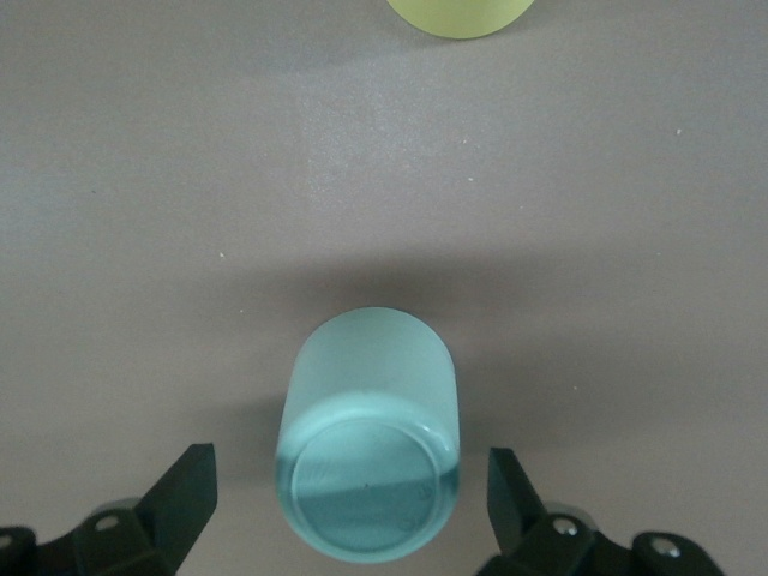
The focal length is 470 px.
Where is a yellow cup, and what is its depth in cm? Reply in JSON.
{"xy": [449, 18], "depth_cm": 18.2}
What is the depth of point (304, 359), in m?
0.192
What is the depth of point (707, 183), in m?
0.197
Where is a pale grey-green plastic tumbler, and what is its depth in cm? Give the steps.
Pixel: (369, 429)
Opposite edges: (280, 435), (457, 435)
Apparent size = 457 - 280 = 177 px
Actual size: about 5.4 cm
Distance from the camera = focal length * actual size / apparent size = 470 * 5.4 / 177 = 14.3 cm
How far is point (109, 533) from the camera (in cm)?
10.2
